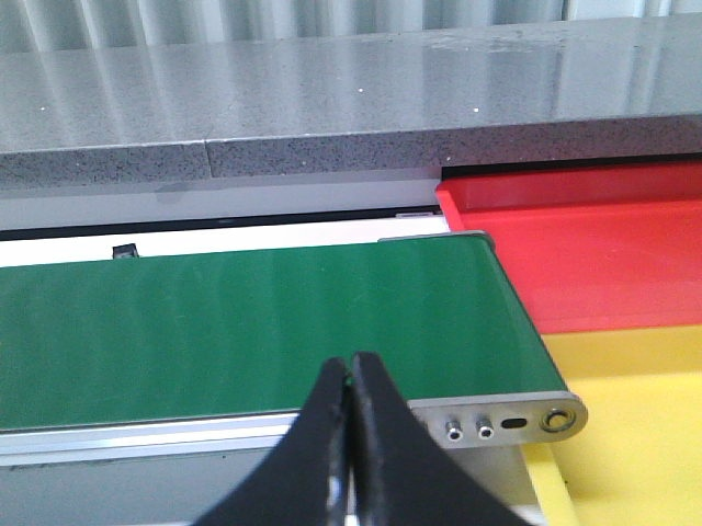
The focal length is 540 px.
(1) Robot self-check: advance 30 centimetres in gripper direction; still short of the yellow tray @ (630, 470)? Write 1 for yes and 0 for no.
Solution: 0
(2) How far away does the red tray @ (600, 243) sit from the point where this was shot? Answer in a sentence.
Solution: Measured from the camera, the red tray @ (600, 243) is 48.2 centimetres away.
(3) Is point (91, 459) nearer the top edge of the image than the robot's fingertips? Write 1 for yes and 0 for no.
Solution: 0.
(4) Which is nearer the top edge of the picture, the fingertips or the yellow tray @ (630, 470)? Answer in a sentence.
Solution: The fingertips are closer to the top edge than the yellow tray @ (630, 470).
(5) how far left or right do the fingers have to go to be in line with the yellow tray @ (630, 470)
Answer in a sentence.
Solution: Lining my fingers up with the yellow tray @ (630, 470) takes a sideways move of 14.2 centimetres right.
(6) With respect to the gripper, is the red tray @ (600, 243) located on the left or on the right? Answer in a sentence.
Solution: To grasp the red tray @ (600, 243), the jaws have to slide right.
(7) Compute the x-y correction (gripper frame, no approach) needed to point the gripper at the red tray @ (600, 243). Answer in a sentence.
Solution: In the gripper's own frame, pointing the fingers straight at the red tray @ (600, 243) calls for a shift of 21.8 centimetres right and 9.3 centimetres down.
